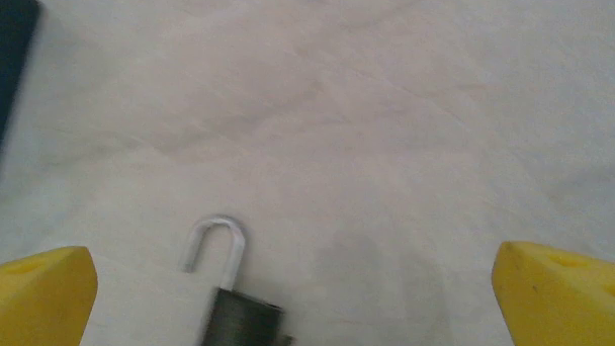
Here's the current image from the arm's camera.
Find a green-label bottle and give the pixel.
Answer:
This photo doesn't show any green-label bottle.
Find a padlock. Give the pixel, then the depth in centimeters.
Answer:
(240, 322), 16 cm
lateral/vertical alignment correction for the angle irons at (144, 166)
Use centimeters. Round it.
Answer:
I'd need a view that shows the angle irons, and this one doesn't.
